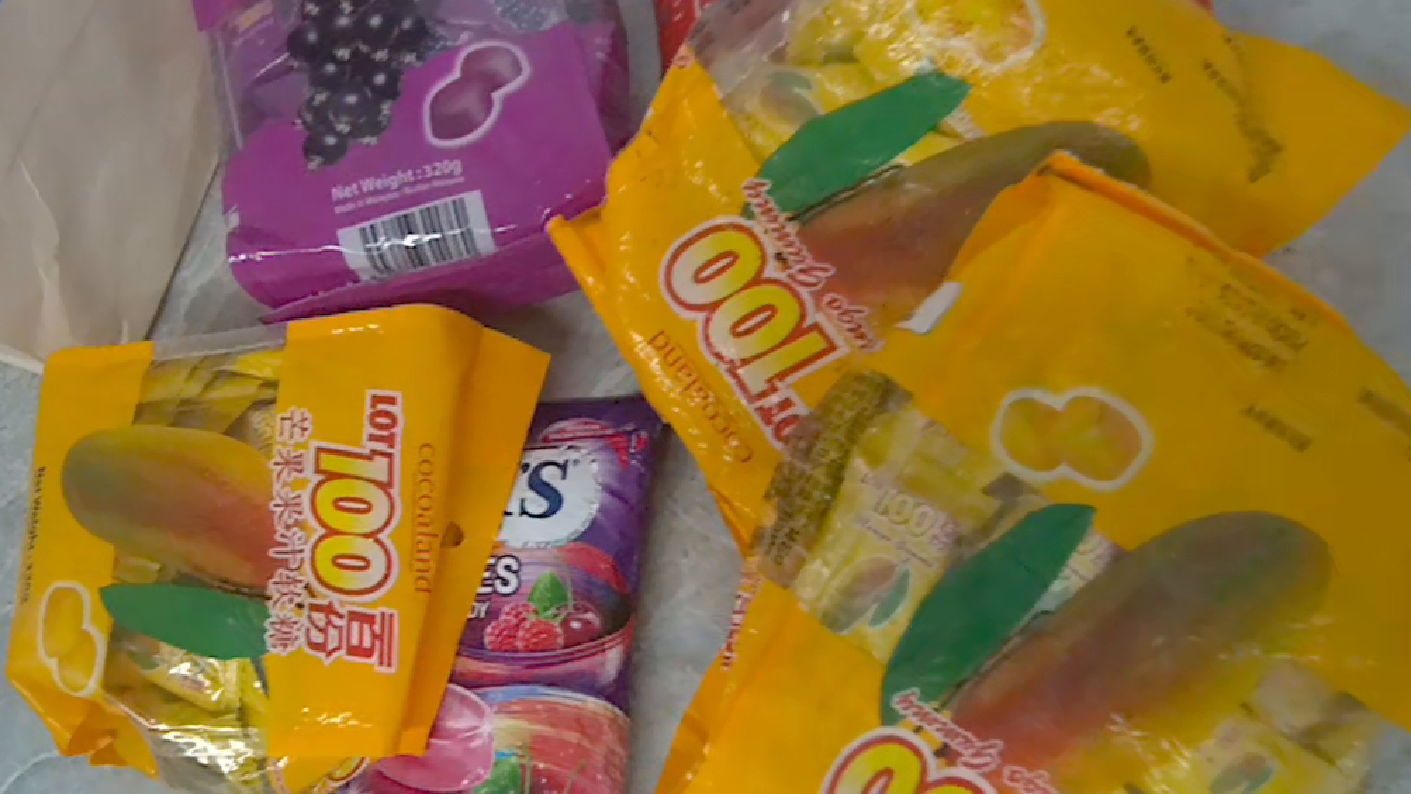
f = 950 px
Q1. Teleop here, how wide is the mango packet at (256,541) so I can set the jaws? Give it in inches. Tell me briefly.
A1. Looks like 6 inches.

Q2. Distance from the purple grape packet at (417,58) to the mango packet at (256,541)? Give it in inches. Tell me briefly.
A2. Best guess: 6 inches.

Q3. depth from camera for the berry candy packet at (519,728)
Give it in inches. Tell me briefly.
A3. Roughly 11 inches.

